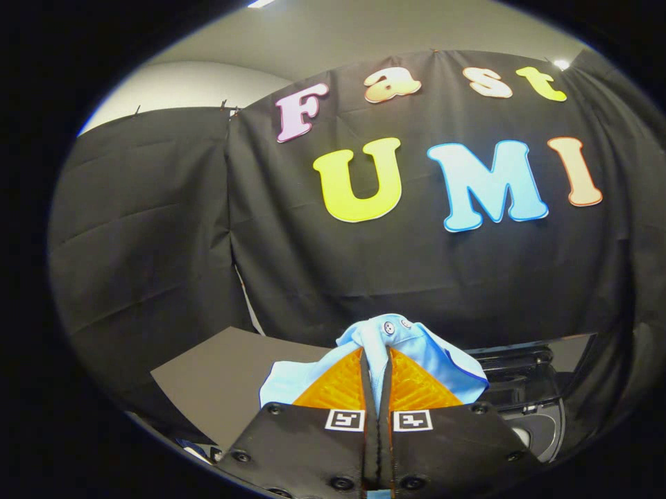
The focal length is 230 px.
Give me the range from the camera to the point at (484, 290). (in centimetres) 55.1
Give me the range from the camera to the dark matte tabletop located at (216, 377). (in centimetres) 30.5
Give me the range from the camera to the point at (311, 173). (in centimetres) 81.9
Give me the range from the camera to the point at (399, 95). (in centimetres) 64.4
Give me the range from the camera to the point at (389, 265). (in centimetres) 70.1
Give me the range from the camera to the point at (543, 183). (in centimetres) 44.4
